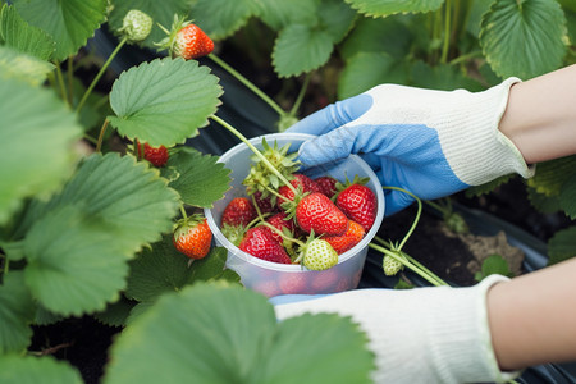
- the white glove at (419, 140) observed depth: 745 millimetres
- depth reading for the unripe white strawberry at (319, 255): 661 millimetres
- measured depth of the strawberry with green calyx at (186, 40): 703 millimetres
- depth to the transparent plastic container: 685 millimetres
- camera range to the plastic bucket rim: 680 millimetres
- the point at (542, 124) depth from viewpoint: 715 millimetres
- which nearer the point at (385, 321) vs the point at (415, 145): the point at (385, 321)
